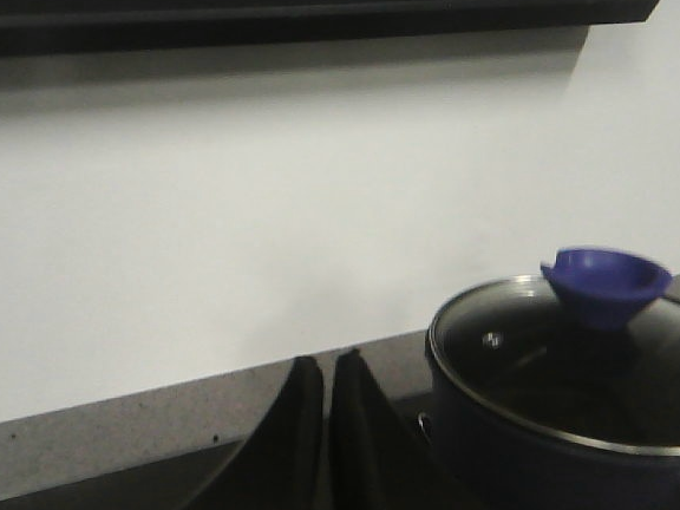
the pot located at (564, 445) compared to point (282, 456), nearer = point (282, 456)
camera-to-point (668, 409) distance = 26 centimeters
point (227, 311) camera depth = 53 centimeters
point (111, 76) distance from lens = 42 centimeters
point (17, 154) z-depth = 41 centimeters
